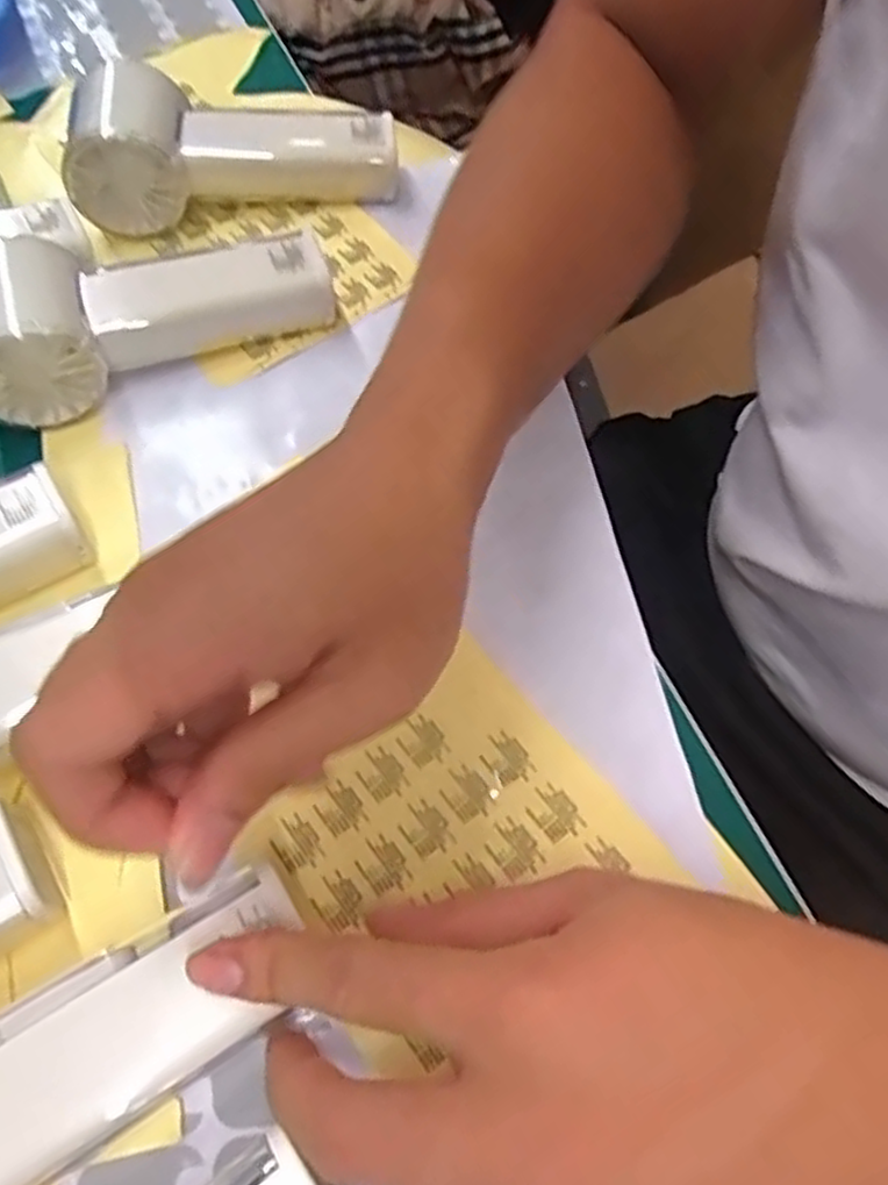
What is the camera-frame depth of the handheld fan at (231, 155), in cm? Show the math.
Opposite edges: (66, 135), (398, 192)
Physical size across the line of sight ≈ 16.1 cm
Size in the image = √((398 − 66)² + (192 − 135)²) = 337 px
Focal length ≈ 810 px
Distance from the camera = focal length × physical size / size in the image = 810 × 16.1 / 337 = 38.7 cm
